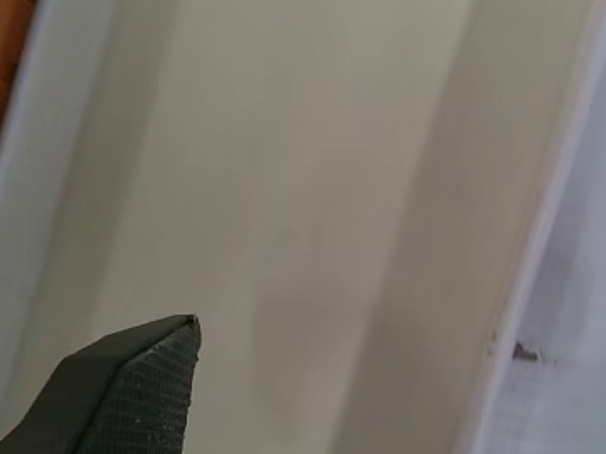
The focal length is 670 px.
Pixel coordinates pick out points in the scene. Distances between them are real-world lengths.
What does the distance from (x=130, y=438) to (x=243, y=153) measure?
70 mm

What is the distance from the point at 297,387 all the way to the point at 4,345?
52 millimetres

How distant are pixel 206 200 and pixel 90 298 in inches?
1.13

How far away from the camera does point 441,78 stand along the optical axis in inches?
5.23

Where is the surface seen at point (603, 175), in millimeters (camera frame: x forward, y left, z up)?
(125, -58, 10)

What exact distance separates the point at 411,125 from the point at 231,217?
0.040 metres

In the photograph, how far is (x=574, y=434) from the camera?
0.118 metres

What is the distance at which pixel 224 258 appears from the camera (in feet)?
0.427

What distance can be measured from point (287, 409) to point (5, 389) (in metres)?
0.050

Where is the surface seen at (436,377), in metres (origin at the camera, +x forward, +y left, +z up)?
(0.124, -0.026, -0.029)

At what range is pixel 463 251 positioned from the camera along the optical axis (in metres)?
0.127

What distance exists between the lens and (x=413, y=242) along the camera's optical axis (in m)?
0.128

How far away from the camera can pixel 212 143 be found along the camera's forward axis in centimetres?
13.3

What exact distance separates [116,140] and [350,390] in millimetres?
66

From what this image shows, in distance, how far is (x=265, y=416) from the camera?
12.6cm

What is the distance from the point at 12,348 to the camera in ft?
0.396

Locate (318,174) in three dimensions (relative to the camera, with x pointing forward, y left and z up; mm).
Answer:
(132, -3, 10)

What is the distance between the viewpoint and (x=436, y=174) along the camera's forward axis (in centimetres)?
13.0
